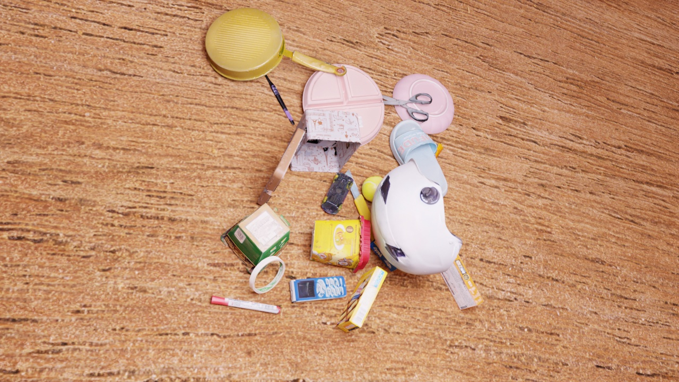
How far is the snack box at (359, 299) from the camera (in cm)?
106.8
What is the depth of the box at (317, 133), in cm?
110.2
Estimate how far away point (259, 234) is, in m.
0.984
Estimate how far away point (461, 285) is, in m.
1.159
